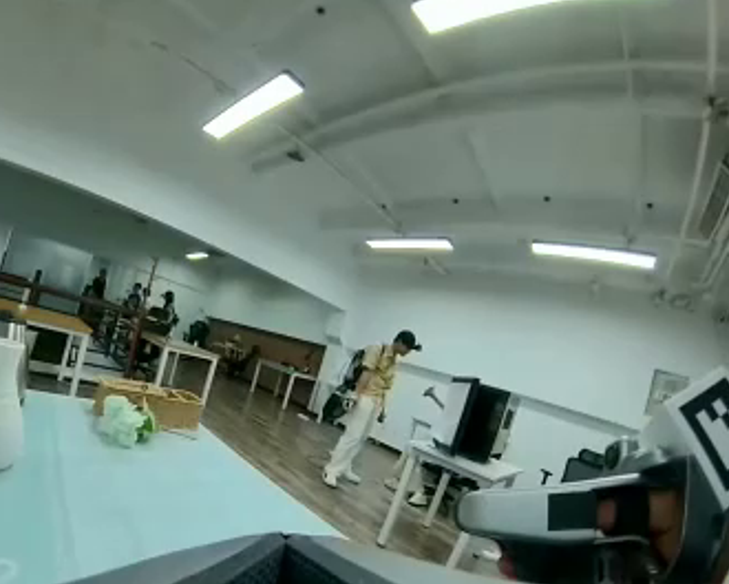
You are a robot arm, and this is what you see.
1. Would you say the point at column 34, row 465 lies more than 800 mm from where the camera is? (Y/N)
N
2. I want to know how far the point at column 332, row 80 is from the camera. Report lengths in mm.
approx. 3048 mm
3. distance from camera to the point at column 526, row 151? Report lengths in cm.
approx. 321.0 cm
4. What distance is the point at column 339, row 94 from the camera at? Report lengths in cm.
approx. 319.6 cm
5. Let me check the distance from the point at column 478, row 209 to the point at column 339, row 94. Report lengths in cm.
approx. 212.5 cm
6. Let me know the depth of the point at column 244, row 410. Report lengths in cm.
approx. 423.5 cm
